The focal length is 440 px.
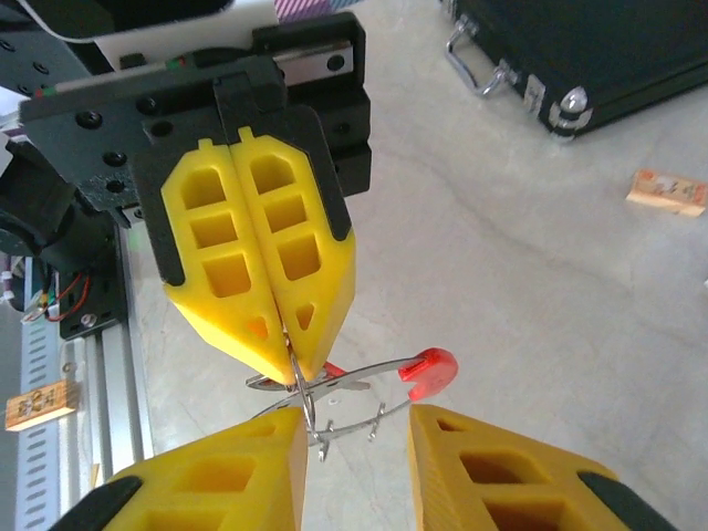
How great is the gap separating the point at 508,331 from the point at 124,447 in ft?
1.17

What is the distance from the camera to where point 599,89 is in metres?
0.39

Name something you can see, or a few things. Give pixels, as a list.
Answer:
- keyring (365, 382)

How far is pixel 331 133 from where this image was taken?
156 millimetres

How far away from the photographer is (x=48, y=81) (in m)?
0.19

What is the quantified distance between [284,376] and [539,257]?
352 mm

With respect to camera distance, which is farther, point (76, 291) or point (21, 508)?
point (76, 291)

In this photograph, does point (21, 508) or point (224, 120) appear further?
point (21, 508)

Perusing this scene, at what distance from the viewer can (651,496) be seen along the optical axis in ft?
1.00

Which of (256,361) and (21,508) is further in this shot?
(21,508)

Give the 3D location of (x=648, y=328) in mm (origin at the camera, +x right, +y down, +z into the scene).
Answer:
(248, 50, 356)

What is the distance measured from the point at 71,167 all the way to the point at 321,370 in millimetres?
95

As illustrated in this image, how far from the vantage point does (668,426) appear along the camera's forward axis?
0.32m

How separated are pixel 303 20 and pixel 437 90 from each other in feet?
1.38

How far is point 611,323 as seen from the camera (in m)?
0.36

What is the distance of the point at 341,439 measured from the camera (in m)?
0.36

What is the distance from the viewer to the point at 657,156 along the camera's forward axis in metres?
0.43

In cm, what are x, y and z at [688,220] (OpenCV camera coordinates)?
(30.9, -4.2, 39.1)
